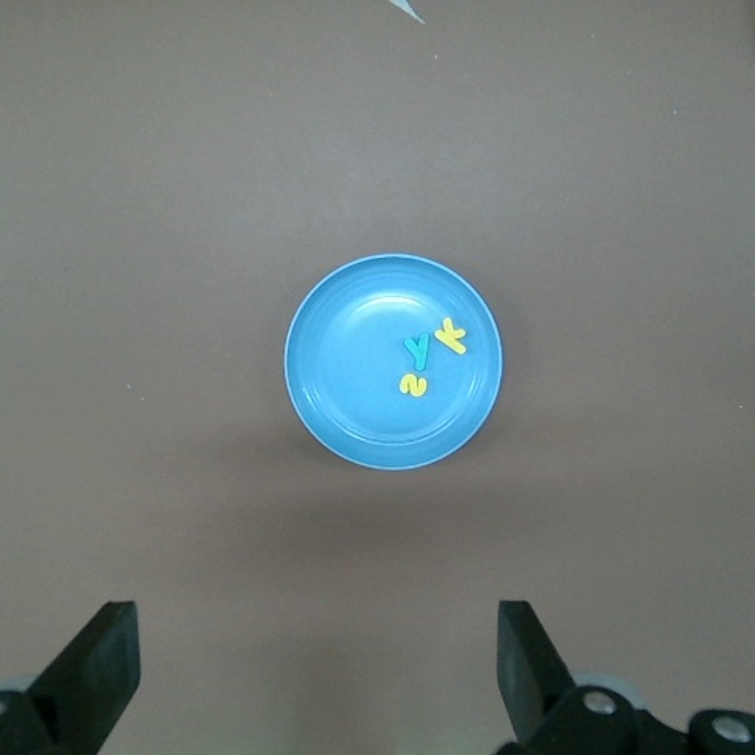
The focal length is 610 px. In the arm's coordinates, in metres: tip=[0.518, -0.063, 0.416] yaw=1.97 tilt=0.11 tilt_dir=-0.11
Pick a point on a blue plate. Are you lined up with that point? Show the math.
Blue plate: pixel (390, 386)
Spot straight below the gripper: (372, 367)
Error right in the image ≈ 0.017 m
Error up in the image ≈ -0.017 m
Image right, in the arm's axes = (cos(yaw), sin(yaw)) = (cos(1.97), sin(1.97)) = (-0.389, 0.921)
Image up, in the arm's axes = (-sin(yaw), cos(yaw)) = (-0.921, -0.389)
Move = error right × image right + error up × image up = 0.017 × (-0.389, 0.921) + (-0.017) × (-0.921, -0.389) = (0.009, 0.022) m
Goal = tip + move = (0.518, -0.063) + (0.009, 0.022) = (0.527, -0.041) m
Length of the move = √(0.009² + 0.022²) = 0.024 m
Lined up (within 0.02 m)? 0.024 ≥ 0.02, so no
